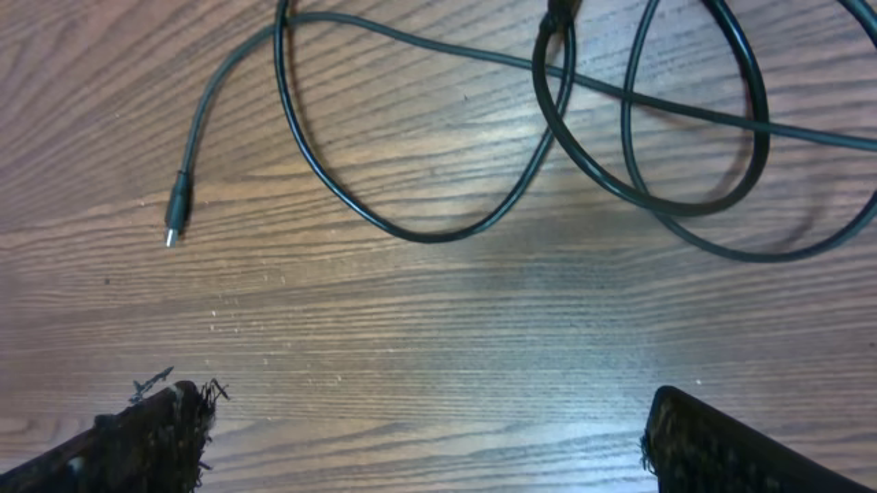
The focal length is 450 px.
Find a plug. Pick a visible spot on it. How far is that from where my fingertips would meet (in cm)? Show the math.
Where the fingertips would meet: pixel (433, 407), depth ≈ 9.5 cm
Plug: pixel (181, 192), depth ≈ 27.3 cm
Ahead = object depth − fingertip depth = 27.3 − 9.5 = 17.8 cm
Right of the fingertips ≈ -15.6 cm
Down from the fingertips ≈ -6.7 cm
Total distance = √(ahead² + right² + down²) = √(17.8² + (-15.6)² + (-6.7)²) = 24.6 cm
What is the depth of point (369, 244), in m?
0.249
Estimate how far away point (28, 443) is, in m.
0.401
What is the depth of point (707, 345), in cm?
20.4
